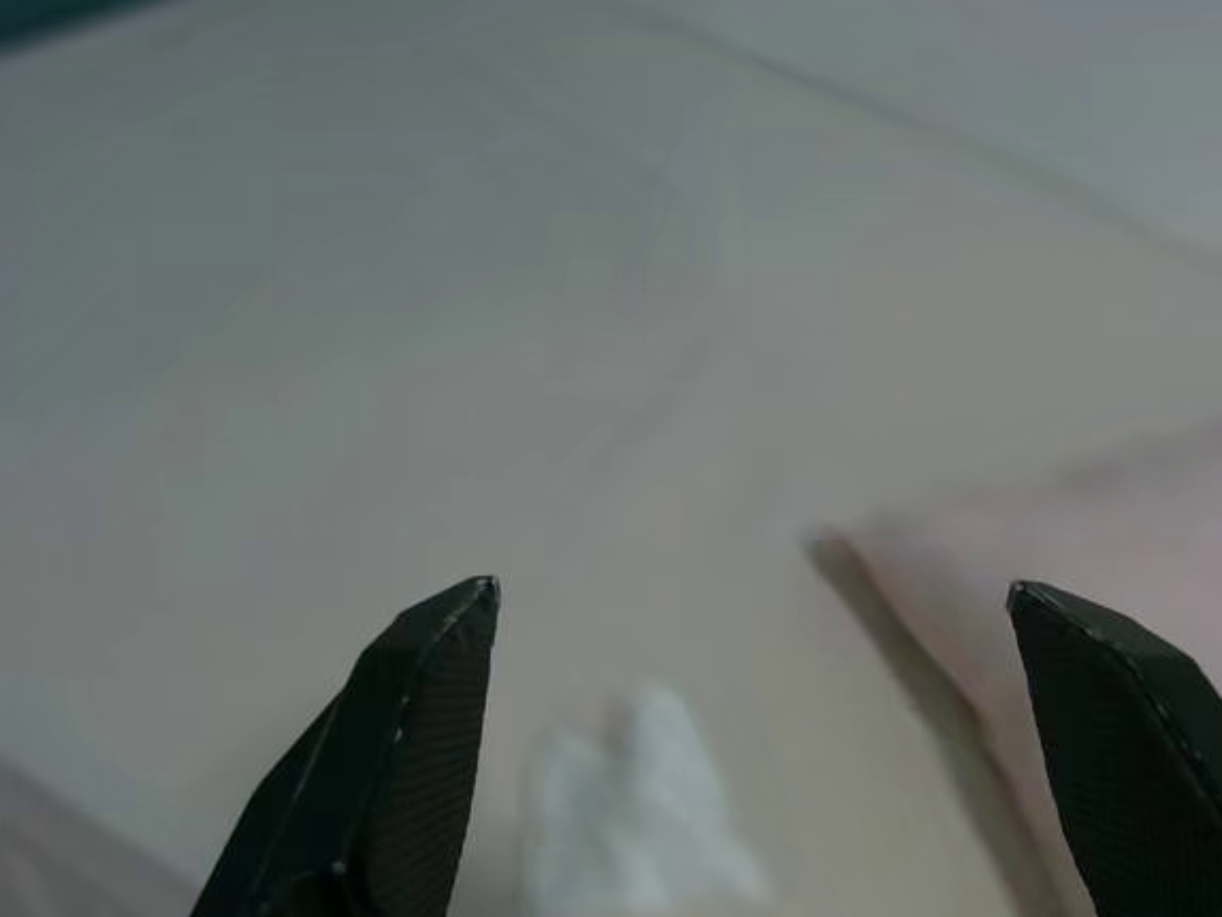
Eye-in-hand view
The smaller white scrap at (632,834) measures 74 mm across.
